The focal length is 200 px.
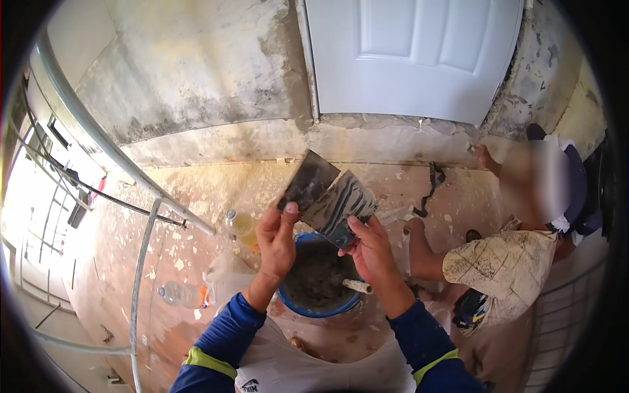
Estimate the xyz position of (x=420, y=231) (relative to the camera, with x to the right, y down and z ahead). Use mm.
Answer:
(384, 137, 594)

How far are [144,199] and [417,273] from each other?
64.08 inches

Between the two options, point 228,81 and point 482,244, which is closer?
point 482,244

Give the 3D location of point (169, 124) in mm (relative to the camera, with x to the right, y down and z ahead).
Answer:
(-746, -364, 859)

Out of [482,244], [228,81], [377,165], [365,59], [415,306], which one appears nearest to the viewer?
[415,306]

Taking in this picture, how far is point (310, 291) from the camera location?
64.0 cm

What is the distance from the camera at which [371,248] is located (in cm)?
32.5

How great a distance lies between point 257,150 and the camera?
1.022m

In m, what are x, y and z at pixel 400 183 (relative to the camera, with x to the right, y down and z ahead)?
(0.472, -0.039, 0.938)

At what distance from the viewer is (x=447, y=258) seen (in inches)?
15.32

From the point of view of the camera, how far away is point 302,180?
0.965 ft

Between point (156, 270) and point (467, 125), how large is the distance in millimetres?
1858

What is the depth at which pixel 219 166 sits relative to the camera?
1.138 m

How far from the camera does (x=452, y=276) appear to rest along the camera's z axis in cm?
35.4

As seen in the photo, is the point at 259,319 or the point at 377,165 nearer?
the point at 259,319

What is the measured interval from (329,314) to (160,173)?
4.794ft

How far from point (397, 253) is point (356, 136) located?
0.556 metres

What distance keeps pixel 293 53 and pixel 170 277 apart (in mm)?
1179

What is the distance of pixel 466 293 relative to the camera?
347mm

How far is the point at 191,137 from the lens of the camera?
95.3cm

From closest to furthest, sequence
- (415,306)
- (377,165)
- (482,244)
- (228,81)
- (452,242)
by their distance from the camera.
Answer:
1. (415,306)
2. (482,244)
3. (228,81)
4. (452,242)
5. (377,165)

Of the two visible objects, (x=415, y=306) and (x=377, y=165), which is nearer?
(x=415, y=306)

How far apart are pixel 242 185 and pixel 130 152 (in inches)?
41.83
